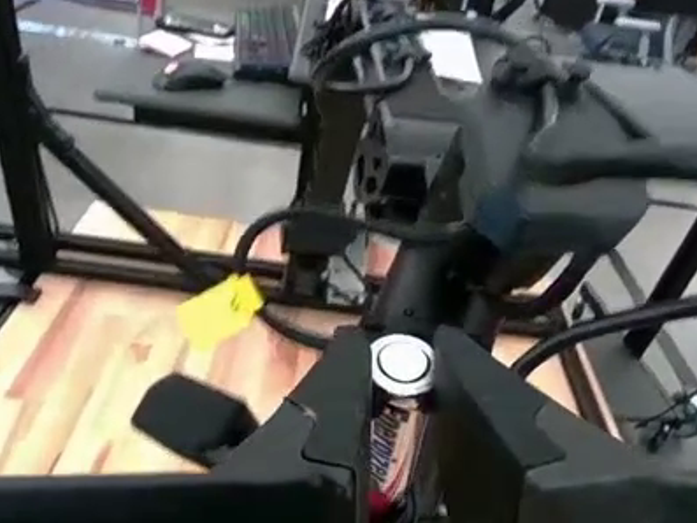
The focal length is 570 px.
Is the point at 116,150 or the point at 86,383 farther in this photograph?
the point at 116,150

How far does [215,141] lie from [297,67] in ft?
6.02

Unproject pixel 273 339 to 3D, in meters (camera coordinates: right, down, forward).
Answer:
(-0.097, 0.100, 0.735)

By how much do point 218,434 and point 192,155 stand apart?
2.47m

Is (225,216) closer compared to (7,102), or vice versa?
(7,102)

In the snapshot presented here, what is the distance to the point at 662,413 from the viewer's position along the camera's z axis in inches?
62.80

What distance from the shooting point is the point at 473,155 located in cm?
18.5

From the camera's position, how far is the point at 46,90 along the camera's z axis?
2.69m

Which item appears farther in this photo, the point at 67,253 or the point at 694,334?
the point at 694,334

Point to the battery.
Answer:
[397, 401]

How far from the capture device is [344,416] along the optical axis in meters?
0.07

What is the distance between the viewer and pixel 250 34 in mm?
1202

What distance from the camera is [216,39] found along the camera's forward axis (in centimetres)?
121.1

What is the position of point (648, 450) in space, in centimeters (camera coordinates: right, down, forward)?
(84.9, 53.4, 160.6)

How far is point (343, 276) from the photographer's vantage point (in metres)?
0.80

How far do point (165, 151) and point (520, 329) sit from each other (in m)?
2.11

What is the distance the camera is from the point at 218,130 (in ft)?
3.21

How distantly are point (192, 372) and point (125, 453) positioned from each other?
123 millimetres
